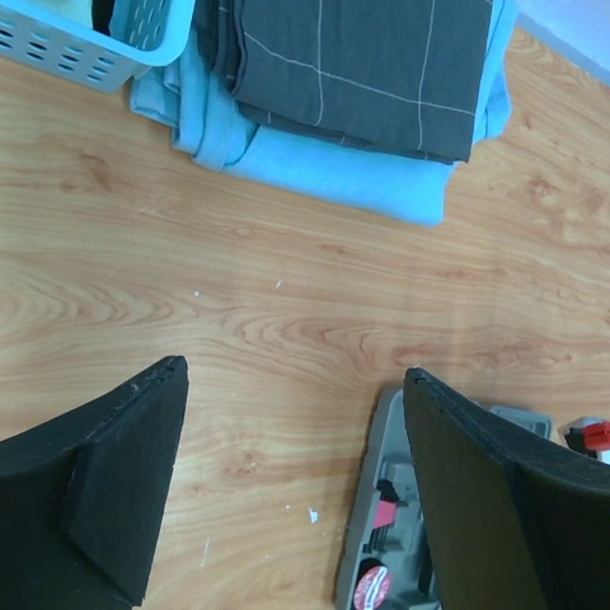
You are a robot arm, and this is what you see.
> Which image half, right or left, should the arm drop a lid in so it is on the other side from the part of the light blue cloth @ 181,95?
right
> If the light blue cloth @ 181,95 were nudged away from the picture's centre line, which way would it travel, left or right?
left
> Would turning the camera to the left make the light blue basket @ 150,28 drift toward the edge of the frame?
no
